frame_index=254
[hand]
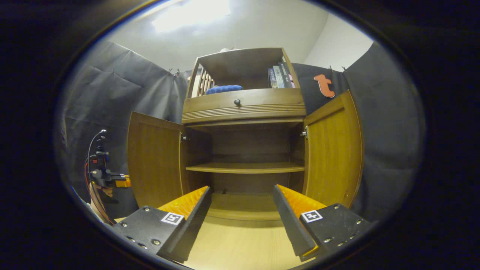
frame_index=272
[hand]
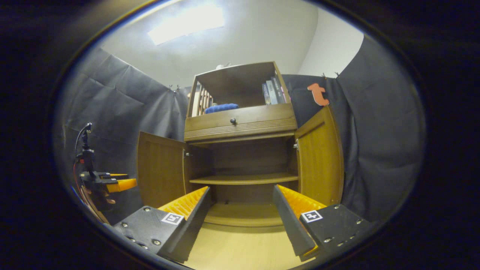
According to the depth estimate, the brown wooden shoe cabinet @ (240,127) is 556 millimeters from the camera.
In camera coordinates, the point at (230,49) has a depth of 1809 millimeters.
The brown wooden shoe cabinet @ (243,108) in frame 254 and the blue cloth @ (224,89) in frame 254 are 176 millimeters apart.
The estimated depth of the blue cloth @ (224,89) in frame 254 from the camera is 556 millimeters.
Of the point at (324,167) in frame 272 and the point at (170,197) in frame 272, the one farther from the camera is the point at (170,197) in frame 272.
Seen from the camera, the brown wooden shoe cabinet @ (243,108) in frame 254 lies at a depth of 495 millimeters.
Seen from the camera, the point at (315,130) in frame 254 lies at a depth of 339 millimeters.
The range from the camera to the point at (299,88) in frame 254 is 466 millimeters.
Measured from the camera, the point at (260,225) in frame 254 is 383 millimeters away.
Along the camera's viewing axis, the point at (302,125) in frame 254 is 446 millimeters out.
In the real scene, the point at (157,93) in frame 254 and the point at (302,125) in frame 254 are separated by 1125 millimeters, point to point.
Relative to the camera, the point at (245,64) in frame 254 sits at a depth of 778 millimeters.
